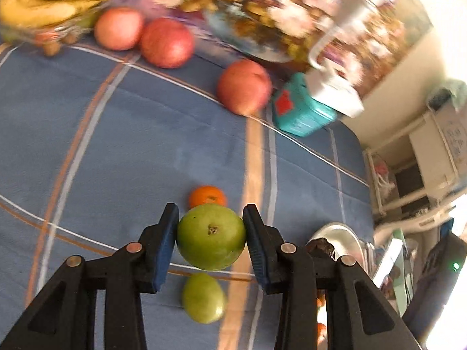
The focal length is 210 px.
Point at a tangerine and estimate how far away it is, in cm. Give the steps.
Pixel: (207, 196)
Edge pixels: (188, 197), (225, 195)
Size in pixels = √((225 − 188)² + (197 − 195)²) = 37 px
Actual size ≈ 3.9 cm
Depth = focal length × actual size / size in pixels = 210 × 3.9 / 37 = 22.1 cm
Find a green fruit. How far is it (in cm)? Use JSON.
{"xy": [204, 299], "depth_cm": 15.5}
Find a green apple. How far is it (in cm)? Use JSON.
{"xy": [211, 236], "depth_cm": 9.1}
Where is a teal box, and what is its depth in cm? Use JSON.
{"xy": [300, 111], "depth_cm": 29.9}
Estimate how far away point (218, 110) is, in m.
0.29
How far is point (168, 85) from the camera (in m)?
0.27
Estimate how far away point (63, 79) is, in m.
0.20
